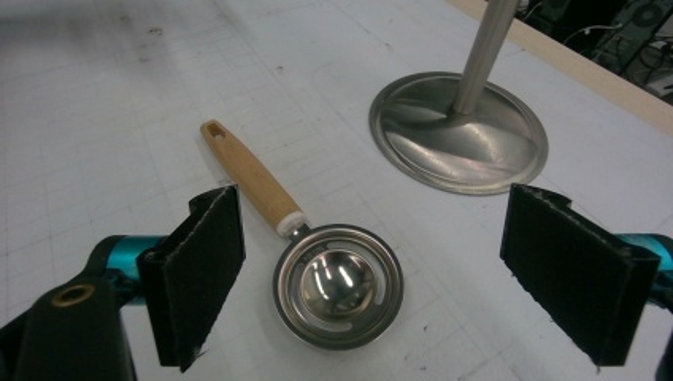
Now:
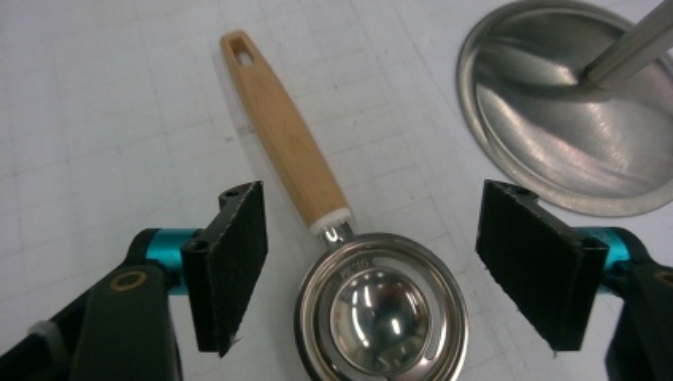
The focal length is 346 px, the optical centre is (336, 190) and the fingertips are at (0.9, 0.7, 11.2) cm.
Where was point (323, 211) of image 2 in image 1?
[284, 214]
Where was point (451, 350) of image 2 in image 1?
[393, 297]
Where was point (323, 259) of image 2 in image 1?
[289, 249]
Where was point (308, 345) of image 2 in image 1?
[287, 312]
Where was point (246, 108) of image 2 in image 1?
[223, 165]
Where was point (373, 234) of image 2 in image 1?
[326, 226]
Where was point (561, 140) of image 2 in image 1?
[451, 154]
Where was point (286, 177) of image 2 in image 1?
[255, 199]
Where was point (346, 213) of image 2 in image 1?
[302, 214]
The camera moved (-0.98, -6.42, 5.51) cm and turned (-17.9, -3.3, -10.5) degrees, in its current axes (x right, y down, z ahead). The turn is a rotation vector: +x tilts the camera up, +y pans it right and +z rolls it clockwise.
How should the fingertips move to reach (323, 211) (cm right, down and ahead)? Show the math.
Match in image 1: (284, 214)
Lens distortion: small
Without the rotation = (284, 214) rotated by (17.9, 3.3, 10.5) degrees = (310, 97)
Parallax in y = 97 − 211 = -114 px
Pixels from centre = 97 − 190 = -93 px
Depth = (focal length × move down − pixels from centre × move ahead) / parallax = (346 × (-6.42) − (-93) × 5.51) / (-114) = (-2221.32 − (-512.43)) / (-114) = -1708.89 / (-114) = 15.0 cm
Right of the camera = (x − centre x) × depth / focal length = (323 − 336) × 15.0 / 346 = -0.6 cm
Down from the camera = (y − centre y) × depth / focal length = (211 − 190) × 15.0 / 346 = 0.9 cm
From the fingertips = (right, down, depth) − fingertips = (-0.6, 0.9, 15.0) − (0.9, 0.7, 11.2) = (-1.5, 0.2, 3.8) cm
Is that point where the fingertips would close? no
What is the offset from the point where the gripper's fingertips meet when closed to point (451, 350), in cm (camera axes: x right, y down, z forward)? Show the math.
Match in image 1: (393, 297)
Lens distortion: small
Without the rotation = (393, 297) rotated by (17.9, 3.3, 10.5) degrees = (400, 197)
Parallax in y = 197 − 350 = -153 px
Pixels from centre = 197 − 190 = 7 px
Depth = (focal length × move down − pixels from centre × move ahead) / parallax = (346 × (-6.42) − 7 × 5.51) / (-153) = (-2221.32 − 38.57) / (-153) = -2259.89 / (-153) = 14.8 cm
Right of the camera = (x − centre x) × depth / focal length = (451 − 336) × 14.8 / 346 = 4.9 cm
Down from the camera = (y − centre y) × depth / focal length = (350 − 190) × 14.8 / 346 = 6.8 cm
From the fingertips = (right, down, depth) − fingertips = (4.9, 6.8, 14.8) − (0.9, 0.7, 11.2) = (4.0, 6.1, 3.6) cm
Is that point where the fingertips would close? no
